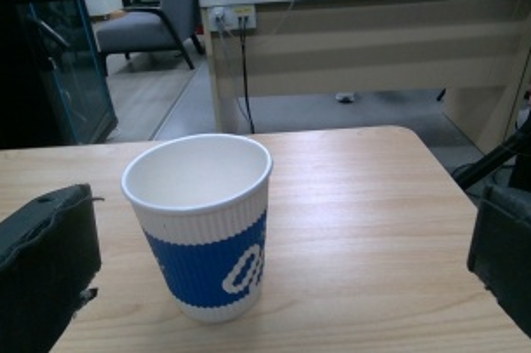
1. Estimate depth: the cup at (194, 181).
0.24 metres from the camera.
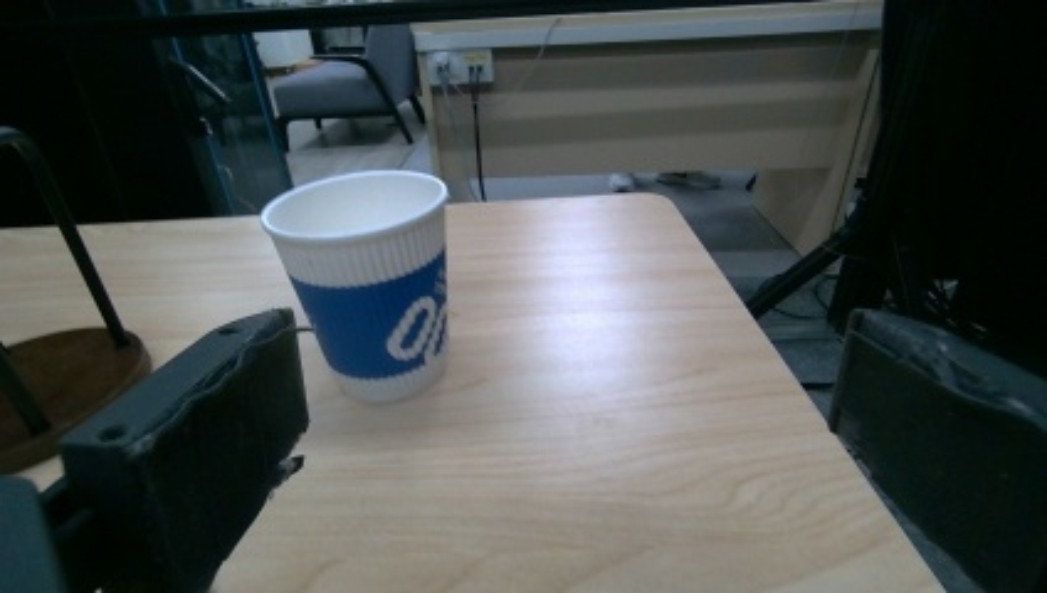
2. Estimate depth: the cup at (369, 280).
0.22 metres from the camera.
